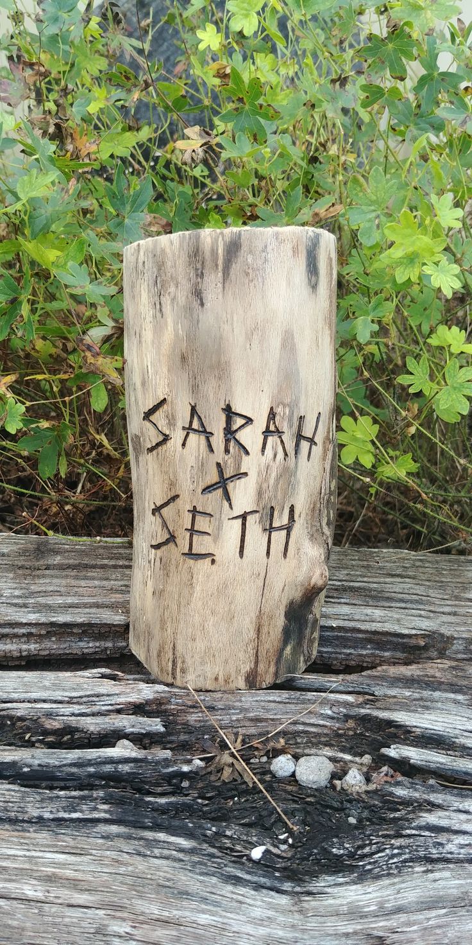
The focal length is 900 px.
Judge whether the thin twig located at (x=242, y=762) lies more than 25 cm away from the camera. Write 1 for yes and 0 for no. 1
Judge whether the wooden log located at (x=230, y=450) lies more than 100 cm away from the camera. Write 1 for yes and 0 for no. 0
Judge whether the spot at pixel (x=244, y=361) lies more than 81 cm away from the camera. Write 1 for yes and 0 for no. 0
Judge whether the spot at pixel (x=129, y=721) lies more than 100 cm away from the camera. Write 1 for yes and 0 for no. 0
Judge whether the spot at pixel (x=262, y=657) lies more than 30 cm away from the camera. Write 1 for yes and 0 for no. 1
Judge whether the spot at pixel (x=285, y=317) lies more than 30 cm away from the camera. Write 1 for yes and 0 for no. 1
